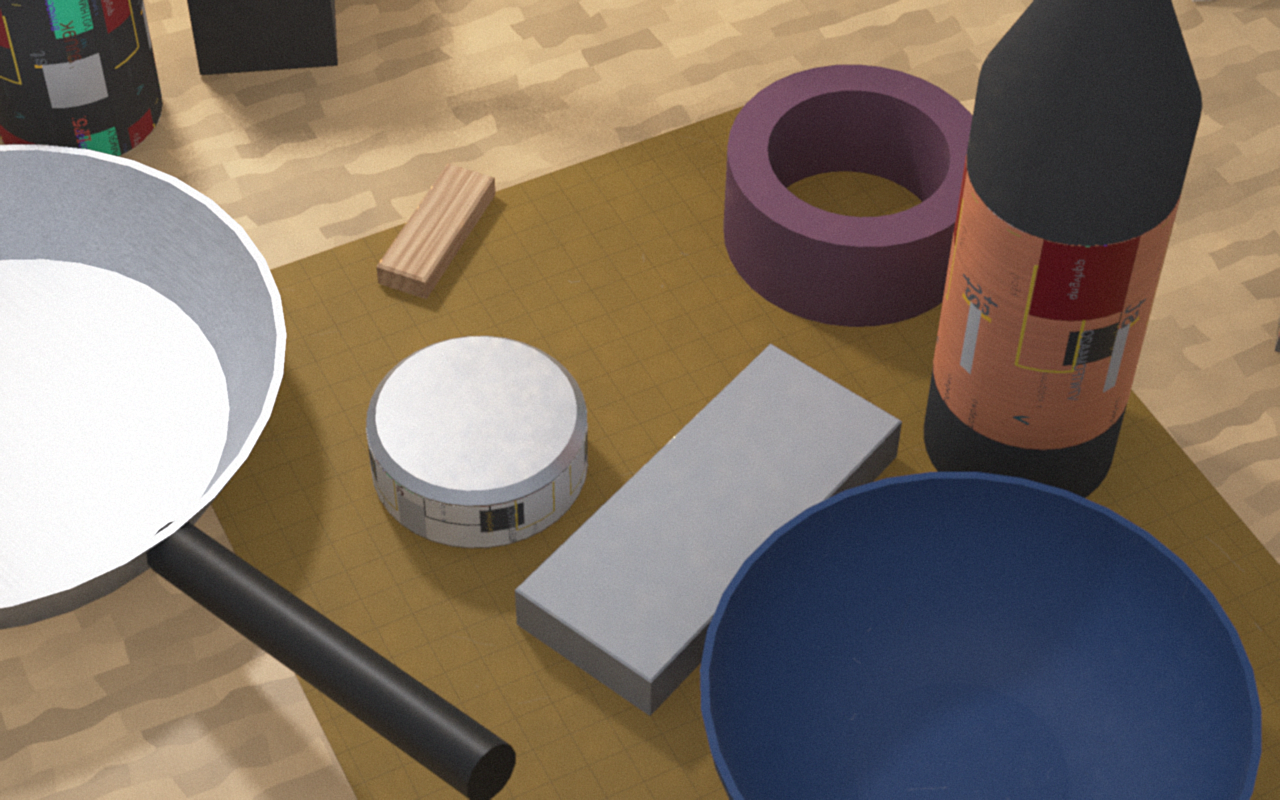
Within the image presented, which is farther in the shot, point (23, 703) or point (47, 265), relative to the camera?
point (47, 265)

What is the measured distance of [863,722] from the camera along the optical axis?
0.857 m

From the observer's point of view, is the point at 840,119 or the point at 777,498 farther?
the point at 840,119

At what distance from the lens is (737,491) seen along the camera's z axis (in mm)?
901

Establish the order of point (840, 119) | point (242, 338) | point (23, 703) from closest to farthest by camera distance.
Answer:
point (23, 703) < point (242, 338) < point (840, 119)

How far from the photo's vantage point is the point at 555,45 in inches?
43.33

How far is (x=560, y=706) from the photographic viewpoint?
86.5cm

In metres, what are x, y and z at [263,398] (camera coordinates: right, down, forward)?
(-0.144, -0.001, 0.906)

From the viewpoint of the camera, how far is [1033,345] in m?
0.852

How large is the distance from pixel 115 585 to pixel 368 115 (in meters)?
0.280

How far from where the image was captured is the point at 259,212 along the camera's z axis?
3.374ft

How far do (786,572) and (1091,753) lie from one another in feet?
0.415

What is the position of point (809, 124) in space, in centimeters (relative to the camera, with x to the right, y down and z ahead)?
(7.3, -11.8, 101.9)

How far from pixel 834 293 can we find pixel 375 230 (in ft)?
0.663

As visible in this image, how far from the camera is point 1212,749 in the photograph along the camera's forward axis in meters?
0.819

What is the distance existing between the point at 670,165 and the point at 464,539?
22.9cm

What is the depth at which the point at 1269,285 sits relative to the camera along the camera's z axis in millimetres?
1006
